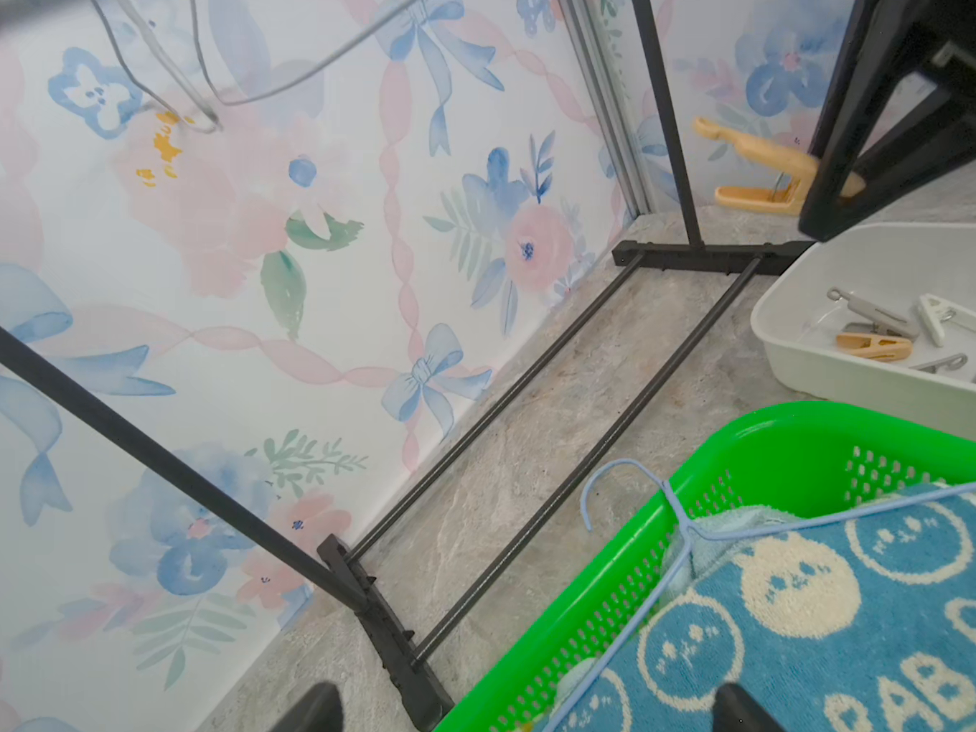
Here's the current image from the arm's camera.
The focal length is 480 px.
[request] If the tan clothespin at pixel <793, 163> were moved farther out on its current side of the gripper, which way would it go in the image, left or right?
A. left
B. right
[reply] B.
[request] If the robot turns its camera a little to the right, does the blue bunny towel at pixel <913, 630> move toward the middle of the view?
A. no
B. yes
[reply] B.
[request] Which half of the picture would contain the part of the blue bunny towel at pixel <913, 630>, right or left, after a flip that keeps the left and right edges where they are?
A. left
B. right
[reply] B.
